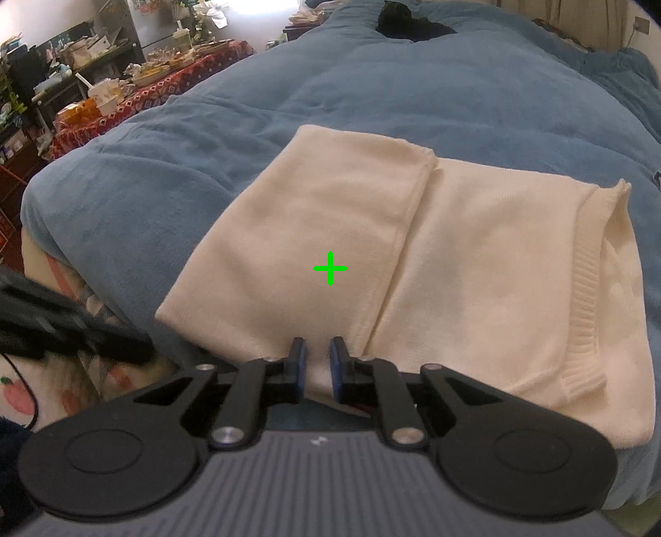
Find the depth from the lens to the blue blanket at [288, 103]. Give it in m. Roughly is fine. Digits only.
0.41
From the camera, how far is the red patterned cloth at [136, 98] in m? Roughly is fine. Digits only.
0.88
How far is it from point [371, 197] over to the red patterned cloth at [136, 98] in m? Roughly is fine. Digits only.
1.17
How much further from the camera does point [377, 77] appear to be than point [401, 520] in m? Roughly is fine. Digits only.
0.39
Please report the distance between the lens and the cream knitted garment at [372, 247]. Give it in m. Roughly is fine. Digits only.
0.18
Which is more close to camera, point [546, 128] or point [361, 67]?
point [546, 128]
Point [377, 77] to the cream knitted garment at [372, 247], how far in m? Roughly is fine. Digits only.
0.40
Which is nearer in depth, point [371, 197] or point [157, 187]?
point [371, 197]
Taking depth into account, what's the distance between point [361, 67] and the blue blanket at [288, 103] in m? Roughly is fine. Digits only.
0.19
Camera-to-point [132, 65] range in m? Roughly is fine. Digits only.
1.04
